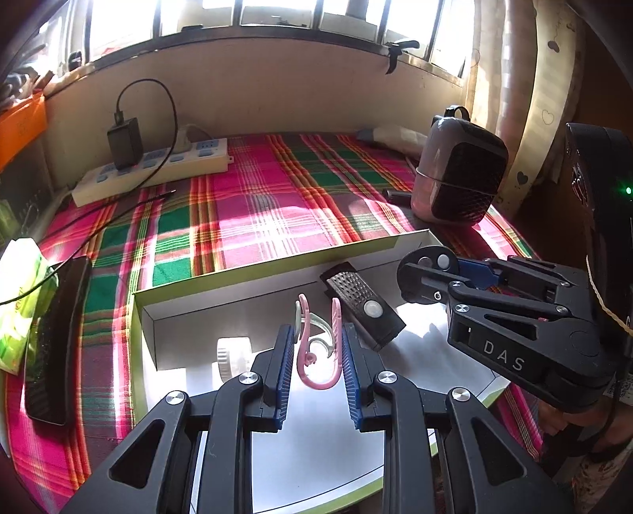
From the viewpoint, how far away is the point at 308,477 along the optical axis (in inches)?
3.97

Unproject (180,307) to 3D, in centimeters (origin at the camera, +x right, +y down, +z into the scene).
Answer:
(-9.5, 2.7, 15.1)

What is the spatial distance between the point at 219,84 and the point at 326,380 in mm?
448

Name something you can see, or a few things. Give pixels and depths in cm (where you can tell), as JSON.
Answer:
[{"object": "white power strip", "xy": [191, 169], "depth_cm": 27.2}, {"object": "disc", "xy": [429, 261], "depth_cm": 15.4}, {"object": "black remote", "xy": [362, 310], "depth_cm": 15.5}, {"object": "small white roll", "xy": [234, 352], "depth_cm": 12.2}, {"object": "black phone", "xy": [55, 340]}, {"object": "black charger", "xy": [125, 142], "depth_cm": 21.8}]

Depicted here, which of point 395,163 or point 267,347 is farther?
point 395,163

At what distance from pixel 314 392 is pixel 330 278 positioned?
7.7 centimetres

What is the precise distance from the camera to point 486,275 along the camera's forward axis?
13.5 centimetres

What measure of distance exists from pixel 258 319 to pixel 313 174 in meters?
0.227

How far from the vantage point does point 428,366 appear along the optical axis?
156 mm

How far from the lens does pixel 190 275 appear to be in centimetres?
18.1

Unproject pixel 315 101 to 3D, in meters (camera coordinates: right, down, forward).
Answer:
(-0.002, -0.321, 0.386)

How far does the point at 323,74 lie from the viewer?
1.140 feet

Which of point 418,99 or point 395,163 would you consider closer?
point 395,163

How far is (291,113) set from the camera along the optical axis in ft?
1.294

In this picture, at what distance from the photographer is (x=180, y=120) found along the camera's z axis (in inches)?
12.55

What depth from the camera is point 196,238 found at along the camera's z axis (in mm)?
208

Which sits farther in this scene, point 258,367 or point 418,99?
point 418,99

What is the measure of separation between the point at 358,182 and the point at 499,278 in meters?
0.235
